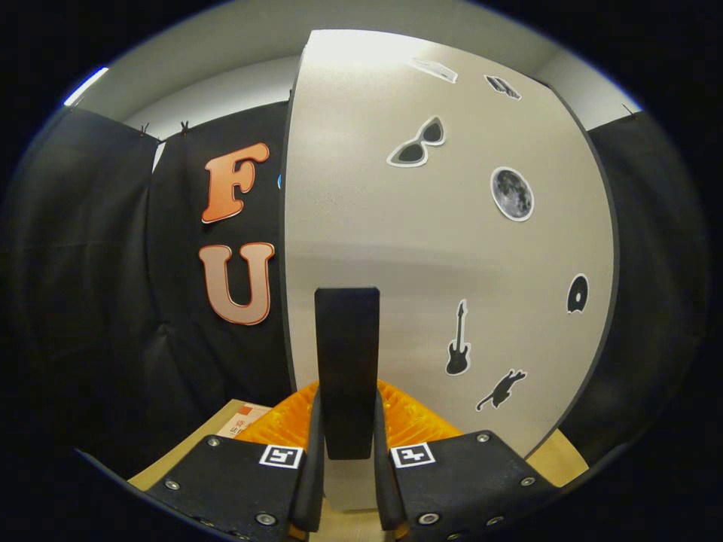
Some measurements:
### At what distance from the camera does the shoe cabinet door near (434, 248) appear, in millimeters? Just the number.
160

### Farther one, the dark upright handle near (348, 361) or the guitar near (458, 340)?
guitar

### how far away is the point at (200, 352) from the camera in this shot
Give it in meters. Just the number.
0.762

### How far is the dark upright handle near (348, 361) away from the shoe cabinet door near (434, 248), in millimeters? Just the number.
99

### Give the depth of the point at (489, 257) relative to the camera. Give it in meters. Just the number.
0.162

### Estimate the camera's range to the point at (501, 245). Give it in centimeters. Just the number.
16.1

